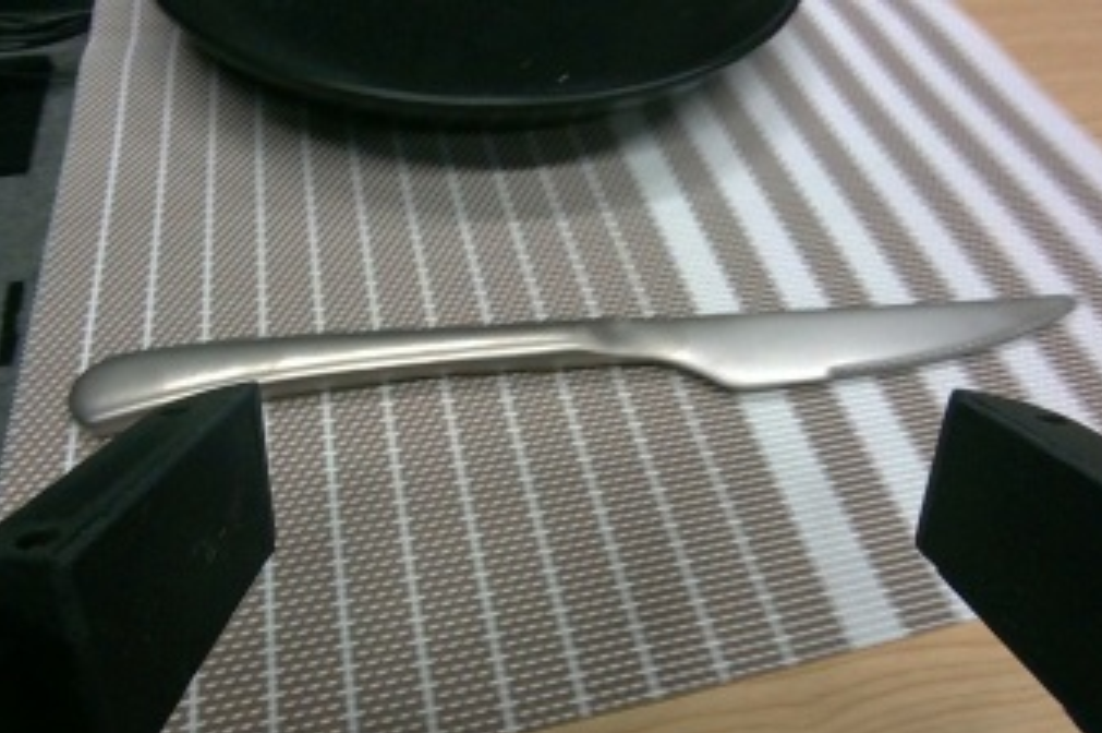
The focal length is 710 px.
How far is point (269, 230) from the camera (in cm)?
17.8
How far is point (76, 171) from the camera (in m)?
0.186
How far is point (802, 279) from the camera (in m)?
0.178
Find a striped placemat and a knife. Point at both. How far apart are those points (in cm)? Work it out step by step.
Striped placemat: pixel (524, 541), depth ≈ 13.5 cm
Knife: pixel (557, 351), depth ≈ 15.4 cm
Gap in the image plane ≈ 3.8 cm
Depth gap = 15.4 - 13.5 = 1.9 cm
Straight-line distance = sqrt(gap in the image plane^2 + depth gap^2) = sqrt(3.8^2 + 1.9^2) = 4.2 cm
